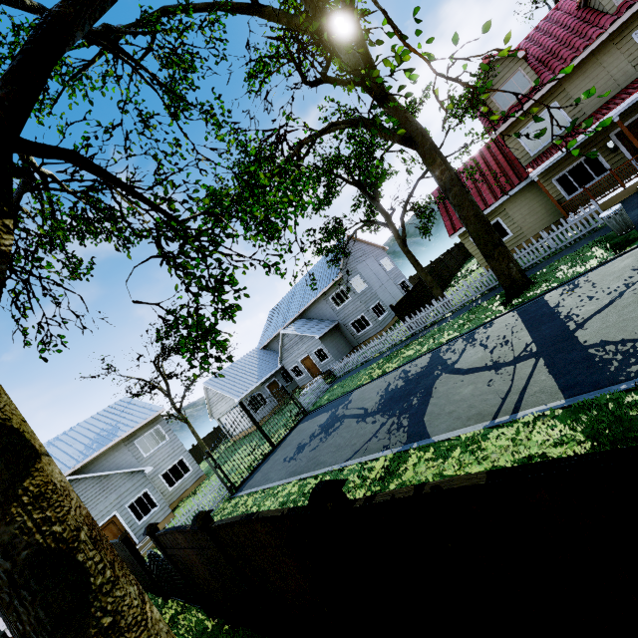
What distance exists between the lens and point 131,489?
19.2 meters

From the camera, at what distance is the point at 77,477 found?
17.8 meters

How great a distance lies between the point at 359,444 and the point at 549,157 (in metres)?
15.8

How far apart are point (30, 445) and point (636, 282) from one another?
11.5 meters

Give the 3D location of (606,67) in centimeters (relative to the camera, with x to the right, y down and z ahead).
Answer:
(1288, -1127, 1428)

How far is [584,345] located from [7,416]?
9430mm

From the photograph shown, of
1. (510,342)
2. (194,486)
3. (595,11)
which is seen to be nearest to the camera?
(510,342)

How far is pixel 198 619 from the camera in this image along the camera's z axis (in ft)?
24.3

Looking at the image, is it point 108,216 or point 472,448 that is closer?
point 108,216

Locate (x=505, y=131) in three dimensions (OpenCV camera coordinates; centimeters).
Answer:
(995, -1000, 1698)

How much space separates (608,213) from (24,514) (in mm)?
15493

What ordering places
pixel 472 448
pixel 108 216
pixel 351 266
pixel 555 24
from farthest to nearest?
pixel 351 266, pixel 555 24, pixel 472 448, pixel 108 216

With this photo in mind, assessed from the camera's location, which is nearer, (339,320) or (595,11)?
(595,11)

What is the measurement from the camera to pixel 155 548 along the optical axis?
16.9 m

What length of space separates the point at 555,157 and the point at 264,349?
98.5 feet

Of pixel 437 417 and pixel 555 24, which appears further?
pixel 555 24

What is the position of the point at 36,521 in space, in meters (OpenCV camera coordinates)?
(-1.47, 1.05, 1.66)

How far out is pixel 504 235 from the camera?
19688mm

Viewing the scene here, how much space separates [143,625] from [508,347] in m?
10.4

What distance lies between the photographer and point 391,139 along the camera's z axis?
43.5 ft

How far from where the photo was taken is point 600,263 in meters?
10.4

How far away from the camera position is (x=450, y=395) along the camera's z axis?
9539 mm

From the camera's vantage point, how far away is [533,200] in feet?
59.8
